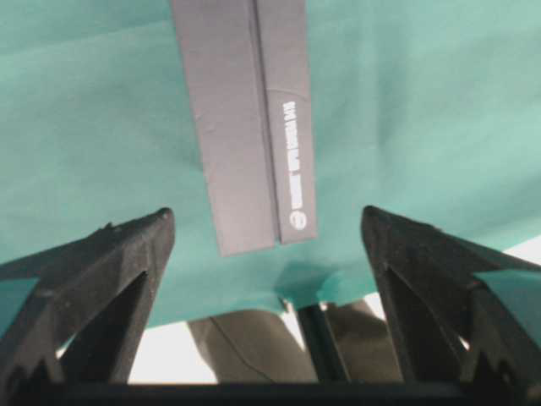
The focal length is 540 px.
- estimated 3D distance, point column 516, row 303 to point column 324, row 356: 29 centimetres
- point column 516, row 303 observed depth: 9 centimetres
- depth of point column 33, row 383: 9 centimetres
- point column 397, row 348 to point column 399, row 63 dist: 25 centimetres
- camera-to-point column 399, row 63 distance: 35 centimetres
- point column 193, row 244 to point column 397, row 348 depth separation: 26 centimetres
